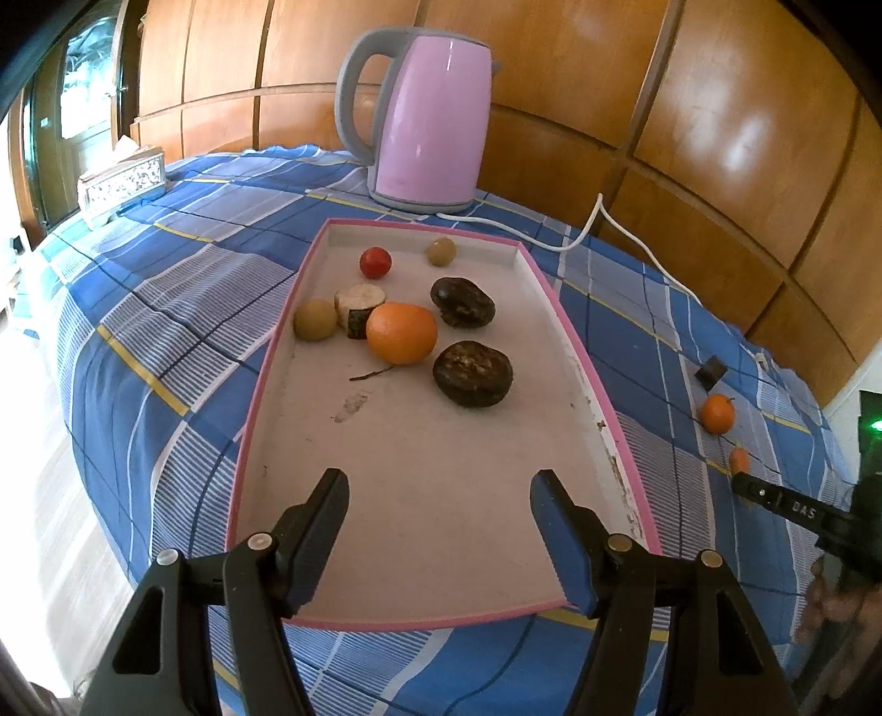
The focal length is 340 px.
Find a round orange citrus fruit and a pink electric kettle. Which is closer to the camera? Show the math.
Round orange citrus fruit: pixel (402, 331), depth ~ 18.6 cm
Pink electric kettle: pixel (433, 103), depth ~ 28.3 cm
Compare the depths: 18.6 < 28.3
Closer to the camera: round orange citrus fruit
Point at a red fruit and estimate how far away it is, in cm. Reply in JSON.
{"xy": [375, 262], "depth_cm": 25.3}
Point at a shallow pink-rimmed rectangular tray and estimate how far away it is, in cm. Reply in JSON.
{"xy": [439, 543], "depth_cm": 14.3}
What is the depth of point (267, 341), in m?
0.201
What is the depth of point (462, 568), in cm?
13.7
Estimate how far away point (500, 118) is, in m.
0.415
